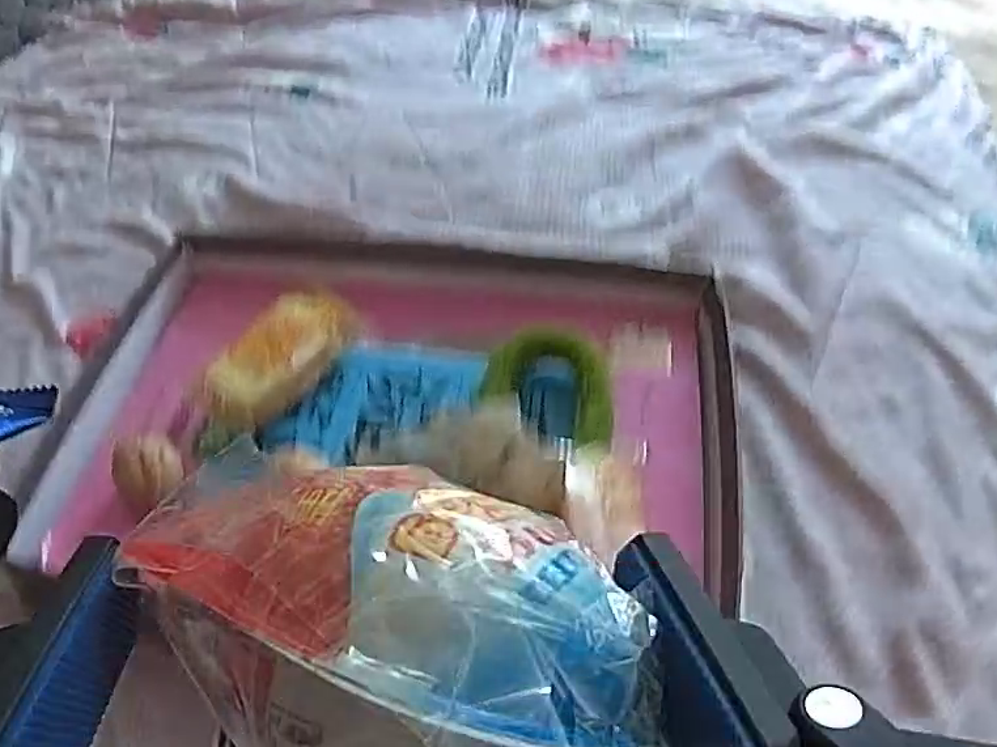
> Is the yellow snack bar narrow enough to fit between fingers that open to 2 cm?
no
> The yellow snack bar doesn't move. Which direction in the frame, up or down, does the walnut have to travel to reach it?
up
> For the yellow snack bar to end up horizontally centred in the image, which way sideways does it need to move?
right
